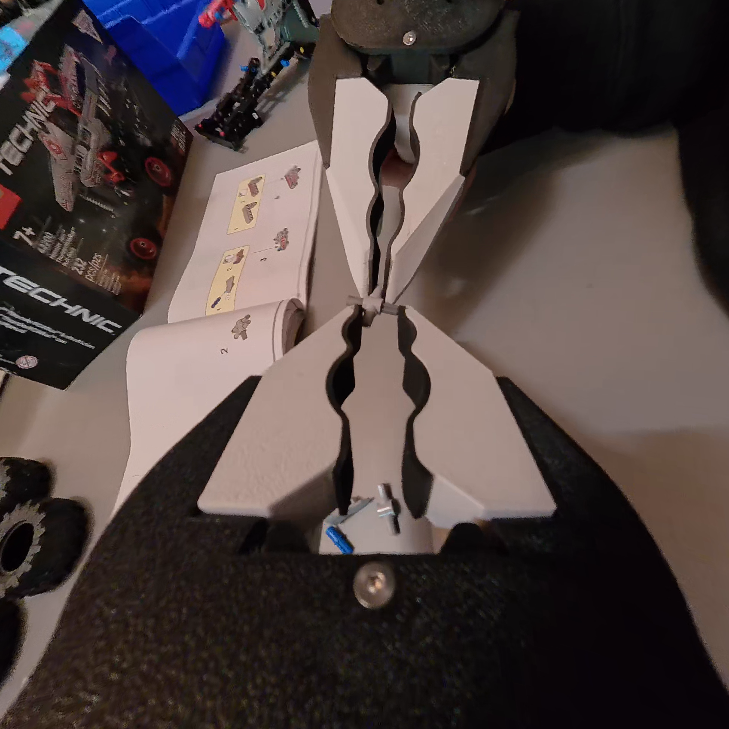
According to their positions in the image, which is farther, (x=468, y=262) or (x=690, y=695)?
(x=468, y=262)

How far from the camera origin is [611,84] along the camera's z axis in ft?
0.600

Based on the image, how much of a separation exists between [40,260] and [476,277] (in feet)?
0.983

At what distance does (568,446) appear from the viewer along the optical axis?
75 millimetres

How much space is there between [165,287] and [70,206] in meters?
0.085

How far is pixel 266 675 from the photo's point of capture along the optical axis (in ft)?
0.145

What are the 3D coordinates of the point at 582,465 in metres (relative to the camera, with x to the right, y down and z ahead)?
(0.045, 0.021, 0.071)

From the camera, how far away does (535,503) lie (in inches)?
2.56

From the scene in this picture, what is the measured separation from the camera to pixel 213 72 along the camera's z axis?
473 mm

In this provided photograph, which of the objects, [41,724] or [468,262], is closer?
[41,724]

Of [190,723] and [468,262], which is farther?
[468,262]

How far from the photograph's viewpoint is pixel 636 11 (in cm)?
16.2

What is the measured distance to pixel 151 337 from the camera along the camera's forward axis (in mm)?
254

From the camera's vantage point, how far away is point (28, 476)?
0.859 ft

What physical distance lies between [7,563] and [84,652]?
0.890 ft

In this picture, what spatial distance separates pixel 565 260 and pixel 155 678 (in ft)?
0.759

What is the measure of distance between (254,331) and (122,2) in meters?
0.635

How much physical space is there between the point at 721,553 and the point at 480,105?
20.1cm

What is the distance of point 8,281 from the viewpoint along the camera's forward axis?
0.244 meters

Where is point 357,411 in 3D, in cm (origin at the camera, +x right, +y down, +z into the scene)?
(-0.4, 2.7, 20.7)

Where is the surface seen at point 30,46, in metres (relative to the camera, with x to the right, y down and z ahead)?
(-0.253, -0.243, 0.259)
